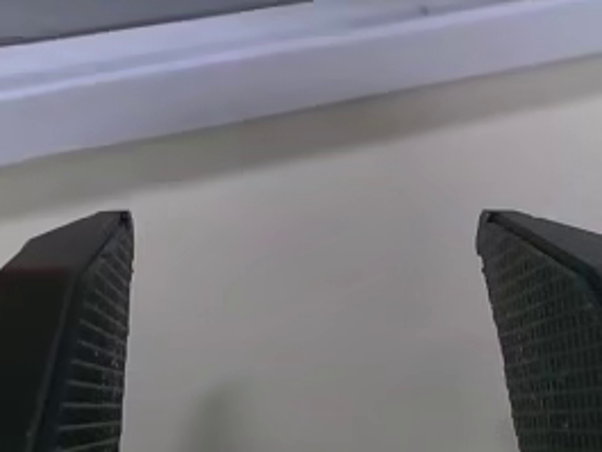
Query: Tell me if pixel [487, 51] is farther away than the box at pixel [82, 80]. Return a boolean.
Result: True
